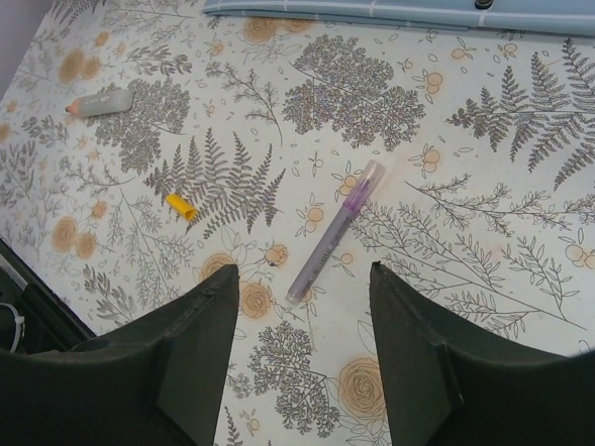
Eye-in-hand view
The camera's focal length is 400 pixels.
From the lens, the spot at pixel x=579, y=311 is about 219 mm away.
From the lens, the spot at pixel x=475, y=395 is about 55 mm away.
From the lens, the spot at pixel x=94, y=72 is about 474 mm away.
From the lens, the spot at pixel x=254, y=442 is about 288 mm away.
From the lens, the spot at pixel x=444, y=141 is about 273 mm away.
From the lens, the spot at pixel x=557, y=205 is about 235 mm away.
